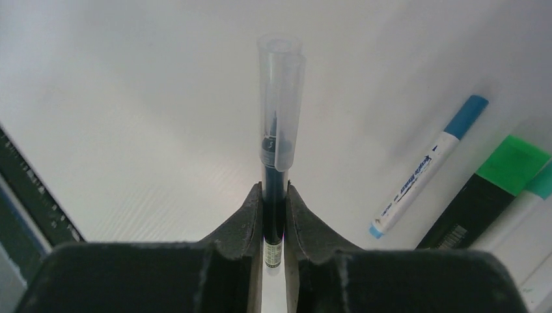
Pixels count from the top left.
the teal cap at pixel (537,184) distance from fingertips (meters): 0.170
